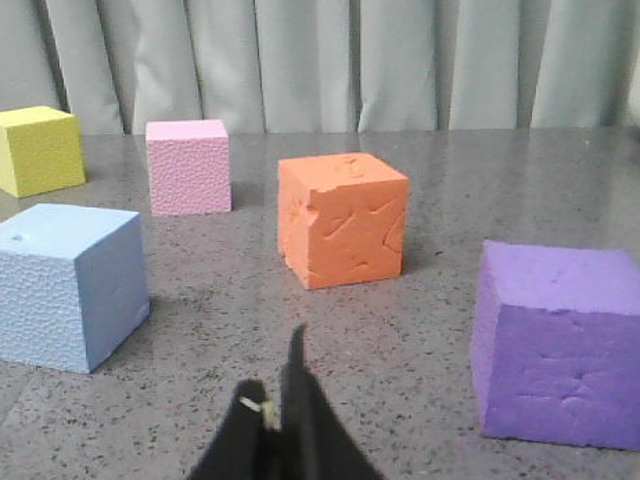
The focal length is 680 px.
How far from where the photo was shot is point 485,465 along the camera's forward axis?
26.0 cm

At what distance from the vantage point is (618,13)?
72.4 cm

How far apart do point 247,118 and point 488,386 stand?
538mm

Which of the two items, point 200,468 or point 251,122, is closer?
point 200,468

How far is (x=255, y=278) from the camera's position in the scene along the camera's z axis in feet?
1.34

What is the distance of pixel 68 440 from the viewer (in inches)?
10.53

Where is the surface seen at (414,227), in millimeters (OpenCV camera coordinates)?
(67, -9, 488)

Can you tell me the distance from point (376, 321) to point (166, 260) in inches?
5.83

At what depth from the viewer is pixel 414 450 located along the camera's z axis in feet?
0.88

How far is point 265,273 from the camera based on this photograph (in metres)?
0.41

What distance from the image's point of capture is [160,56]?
71.9cm

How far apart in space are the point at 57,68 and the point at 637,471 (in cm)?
67.5

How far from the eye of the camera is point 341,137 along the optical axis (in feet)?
2.41

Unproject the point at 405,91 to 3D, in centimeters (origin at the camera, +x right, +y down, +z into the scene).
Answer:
(9.0, -15.9, 74.2)

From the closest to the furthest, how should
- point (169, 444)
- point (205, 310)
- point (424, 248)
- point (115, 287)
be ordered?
point (169, 444) < point (115, 287) < point (205, 310) < point (424, 248)

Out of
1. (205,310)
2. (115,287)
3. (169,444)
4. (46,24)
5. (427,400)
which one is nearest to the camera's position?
(169,444)

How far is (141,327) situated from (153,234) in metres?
0.13

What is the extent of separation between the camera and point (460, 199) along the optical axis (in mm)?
547

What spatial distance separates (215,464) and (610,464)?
223mm

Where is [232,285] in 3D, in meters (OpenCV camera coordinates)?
(-0.052, 0.027, 0.398)

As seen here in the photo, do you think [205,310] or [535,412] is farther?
[205,310]

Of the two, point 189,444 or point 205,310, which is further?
point 205,310

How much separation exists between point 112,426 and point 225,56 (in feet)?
1.73
